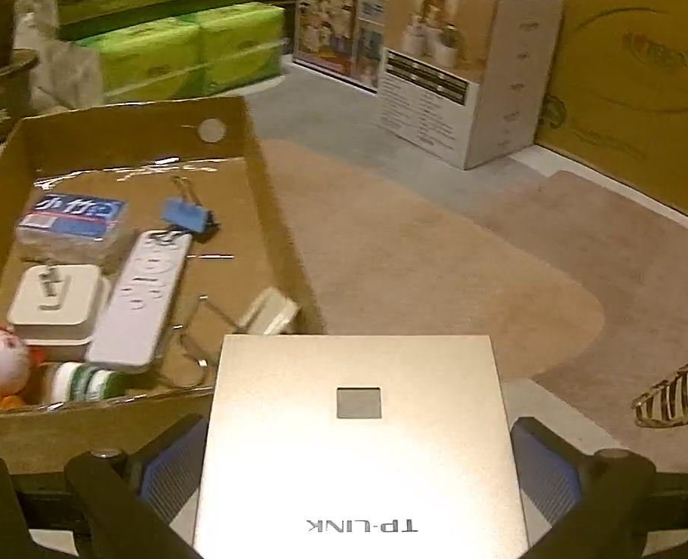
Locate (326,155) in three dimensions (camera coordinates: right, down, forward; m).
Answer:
(-0.018, -0.124, 0.554)

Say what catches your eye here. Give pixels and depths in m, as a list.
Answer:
- blue binder clip (186, 217): 0.417 m
- slim white remote (141, 301): 0.343 m

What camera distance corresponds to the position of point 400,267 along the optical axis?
42.2 centimetres

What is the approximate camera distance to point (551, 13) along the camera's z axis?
50.9cm

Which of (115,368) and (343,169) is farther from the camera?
(343,169)

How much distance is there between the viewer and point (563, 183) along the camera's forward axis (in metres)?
0.552

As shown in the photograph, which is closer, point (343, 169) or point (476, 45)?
point (476, 45)

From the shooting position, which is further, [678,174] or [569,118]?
[569,118]

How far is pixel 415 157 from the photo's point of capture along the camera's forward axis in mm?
566

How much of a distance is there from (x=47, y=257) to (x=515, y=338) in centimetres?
34.3

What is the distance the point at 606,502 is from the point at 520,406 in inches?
10.28

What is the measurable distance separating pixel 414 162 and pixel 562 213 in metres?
0.156

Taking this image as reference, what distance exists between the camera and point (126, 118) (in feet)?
1.553

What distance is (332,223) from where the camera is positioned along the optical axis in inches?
18.08

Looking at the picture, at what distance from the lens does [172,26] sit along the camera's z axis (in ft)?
1.922

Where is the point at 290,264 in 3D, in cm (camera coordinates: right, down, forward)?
(-3.2, -0.9, 33.1)

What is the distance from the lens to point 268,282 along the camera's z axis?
392 mm

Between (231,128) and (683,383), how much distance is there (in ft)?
1.459
